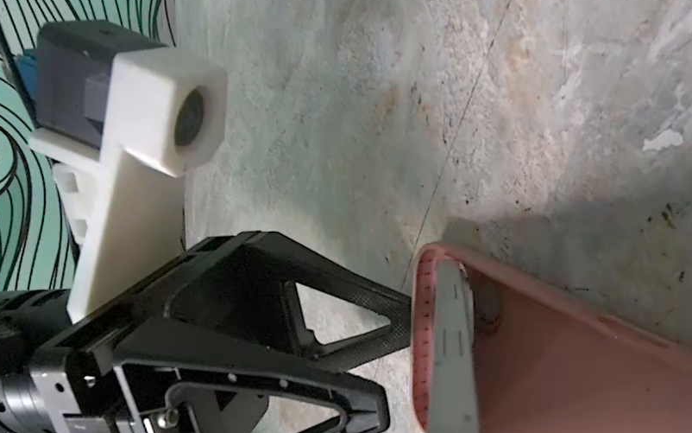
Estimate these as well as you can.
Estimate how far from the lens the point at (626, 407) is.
14.1cm
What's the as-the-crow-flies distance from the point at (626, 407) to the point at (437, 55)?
13.5cm
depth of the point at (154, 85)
18.8cm
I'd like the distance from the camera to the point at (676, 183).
12.9cm
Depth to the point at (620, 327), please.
14.2cm
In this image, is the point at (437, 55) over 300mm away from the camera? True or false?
false
